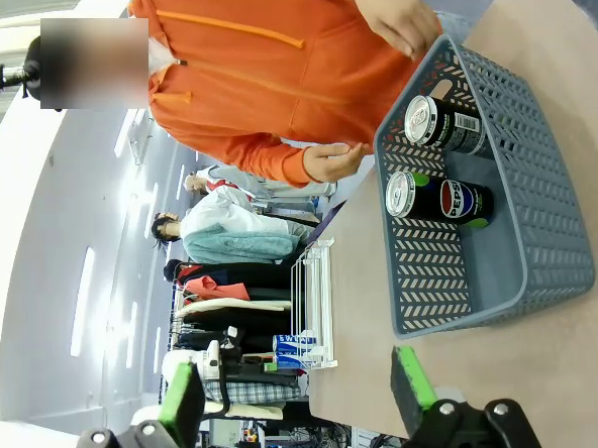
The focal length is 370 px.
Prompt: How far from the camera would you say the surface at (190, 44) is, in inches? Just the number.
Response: 21.3

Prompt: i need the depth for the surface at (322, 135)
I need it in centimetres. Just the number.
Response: 68.6

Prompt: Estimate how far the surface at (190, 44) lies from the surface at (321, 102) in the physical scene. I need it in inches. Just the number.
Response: 9.6

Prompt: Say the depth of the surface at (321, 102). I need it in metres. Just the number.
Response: 0.618

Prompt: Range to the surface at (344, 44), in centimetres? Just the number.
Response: 54.6

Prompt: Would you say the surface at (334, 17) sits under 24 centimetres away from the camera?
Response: no

